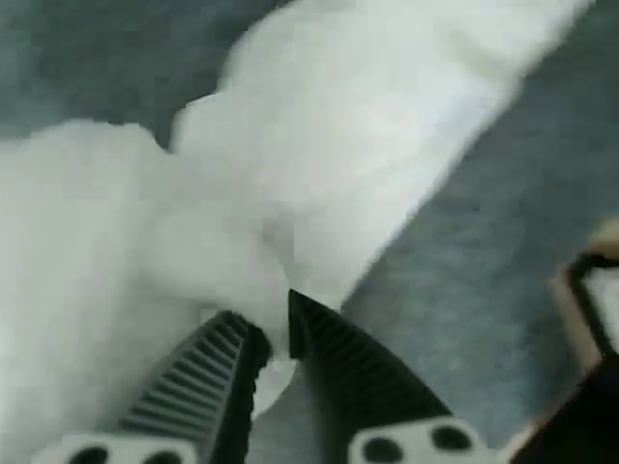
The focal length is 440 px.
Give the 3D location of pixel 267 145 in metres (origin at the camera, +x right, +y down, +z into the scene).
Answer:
(-0.017, -0.038, 0.187)

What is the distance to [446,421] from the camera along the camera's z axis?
7.6cm

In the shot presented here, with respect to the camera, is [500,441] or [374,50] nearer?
[374,50]

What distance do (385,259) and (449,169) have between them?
51mm

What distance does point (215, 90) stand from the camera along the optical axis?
0.19 metres

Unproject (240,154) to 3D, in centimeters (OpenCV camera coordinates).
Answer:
(-2.9, -3.5, 18.8)

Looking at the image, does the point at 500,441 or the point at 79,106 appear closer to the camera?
the point at 79,106

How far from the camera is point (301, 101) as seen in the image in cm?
18.2

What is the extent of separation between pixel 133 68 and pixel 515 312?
0.21 metres

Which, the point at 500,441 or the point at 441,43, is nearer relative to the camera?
the point at 441,43

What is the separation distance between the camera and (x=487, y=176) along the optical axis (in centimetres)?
19.4

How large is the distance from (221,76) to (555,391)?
23.1 centimetres

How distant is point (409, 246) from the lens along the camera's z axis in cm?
20.7

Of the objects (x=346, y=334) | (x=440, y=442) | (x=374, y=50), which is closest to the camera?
(x=440, y=442)

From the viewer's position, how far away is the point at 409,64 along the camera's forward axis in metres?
0.18

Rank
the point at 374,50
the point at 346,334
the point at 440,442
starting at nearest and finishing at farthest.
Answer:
the point at 440,442, the point at 346,334, the point at 374,50

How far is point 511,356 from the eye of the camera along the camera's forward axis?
227 millimetres

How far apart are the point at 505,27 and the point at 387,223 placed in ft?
0.30

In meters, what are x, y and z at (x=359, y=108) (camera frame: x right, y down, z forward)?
(0.021, -0.052, 0.182)

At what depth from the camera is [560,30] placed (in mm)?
172

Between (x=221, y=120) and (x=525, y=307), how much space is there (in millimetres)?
170

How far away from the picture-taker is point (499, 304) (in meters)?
0.22

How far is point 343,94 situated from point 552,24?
8.5 cm
